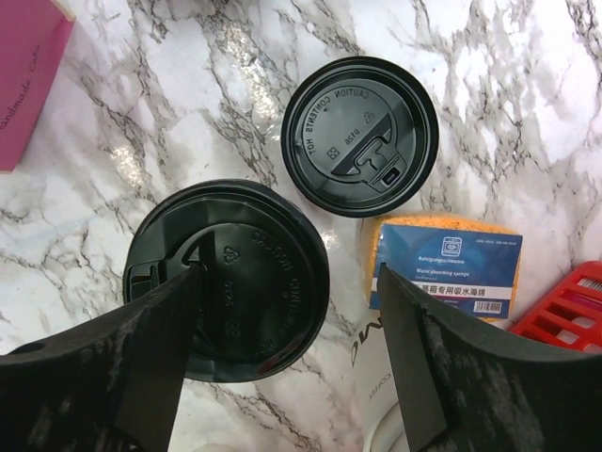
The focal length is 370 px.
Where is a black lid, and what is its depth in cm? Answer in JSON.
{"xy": [360, 129], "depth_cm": 22.9}
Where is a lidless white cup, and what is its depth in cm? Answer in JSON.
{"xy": [374, 383], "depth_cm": 21.0}
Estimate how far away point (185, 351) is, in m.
0.130
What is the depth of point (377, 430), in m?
0.179
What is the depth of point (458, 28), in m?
0.250
